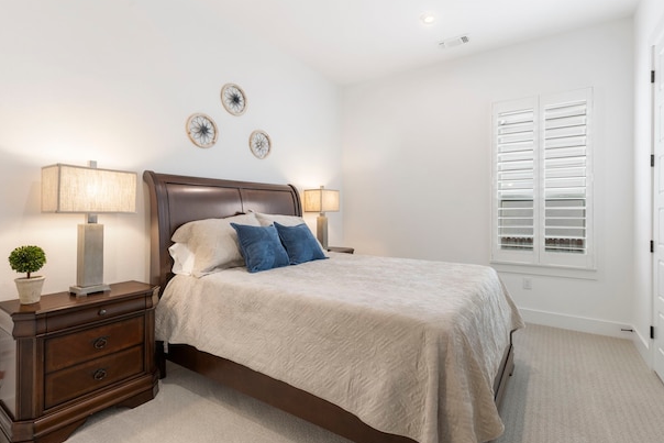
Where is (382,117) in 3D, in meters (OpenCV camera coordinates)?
(0.71, -1.47, 4.61)

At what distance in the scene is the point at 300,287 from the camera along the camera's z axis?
1971mm

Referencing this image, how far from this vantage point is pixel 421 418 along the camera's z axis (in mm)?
1307

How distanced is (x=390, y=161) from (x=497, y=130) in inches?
53.9

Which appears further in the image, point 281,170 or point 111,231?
point 281,170

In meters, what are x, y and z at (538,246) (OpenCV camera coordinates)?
(2.23, 0.27, 3.52)

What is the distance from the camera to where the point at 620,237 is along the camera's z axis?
3162mm

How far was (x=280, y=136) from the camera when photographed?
12.9 feet

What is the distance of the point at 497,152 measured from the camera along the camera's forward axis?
147 inches

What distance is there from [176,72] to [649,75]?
12.8ft

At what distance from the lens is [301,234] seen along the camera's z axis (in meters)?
3.01

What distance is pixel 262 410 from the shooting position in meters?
2.07

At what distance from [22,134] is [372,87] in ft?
12.7

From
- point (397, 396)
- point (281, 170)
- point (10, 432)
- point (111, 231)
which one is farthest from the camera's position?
point (281, 170)

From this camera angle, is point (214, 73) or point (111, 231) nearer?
point (111, 231)

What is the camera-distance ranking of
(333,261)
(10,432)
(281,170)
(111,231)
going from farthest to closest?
1. (281,170)
2. (333,261)
3. (111,231)
4. (10,432)

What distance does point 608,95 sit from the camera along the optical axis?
10.5 feet

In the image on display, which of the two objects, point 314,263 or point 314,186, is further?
point 314,186

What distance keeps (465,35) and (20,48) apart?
12.3 ft

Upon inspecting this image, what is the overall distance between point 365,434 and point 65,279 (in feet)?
6.96

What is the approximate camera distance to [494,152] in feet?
12.3

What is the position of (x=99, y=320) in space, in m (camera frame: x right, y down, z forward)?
(-1.35, 0.57, 1.96)

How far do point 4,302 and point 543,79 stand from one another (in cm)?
483
